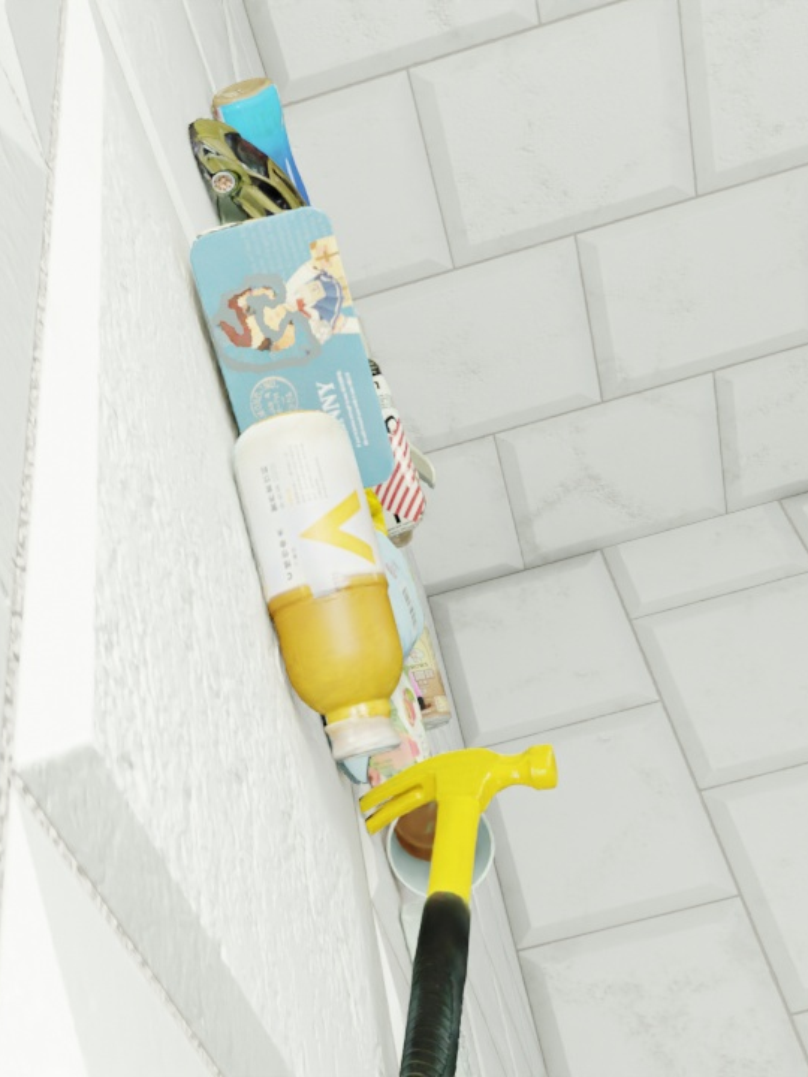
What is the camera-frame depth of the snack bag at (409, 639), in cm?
92.7
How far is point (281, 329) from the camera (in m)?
0.790
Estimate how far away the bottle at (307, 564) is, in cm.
74.9
